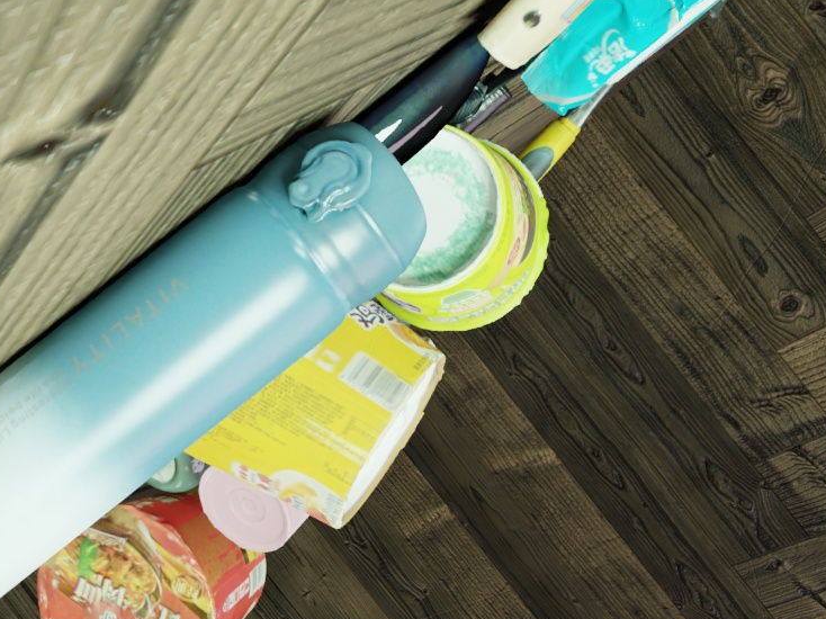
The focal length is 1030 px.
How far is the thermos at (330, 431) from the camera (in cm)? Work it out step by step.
Opposite edges: (380, 308), (254, 487)
Real size across the line of sight ≈ 14.4 cm
Apparent size = sqrt((380 - 254)^2 + (487 - 308)^2) = 219 px
Depth = focal length * real size / apparent size = 1030 * 14.4 / 219 = 67.7 cm
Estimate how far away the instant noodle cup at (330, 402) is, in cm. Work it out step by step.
Opposite edges: (391, 313), (260, 489)
Real size across the line of sight ≈ 11.8 cm
Apparent size = sqrt((391 - 260)^2 + (489 - 313)^2) = 219 px
Depth = focal length * real size / apparent size = 1030 * 11.8 / 219 = 55.5 cm
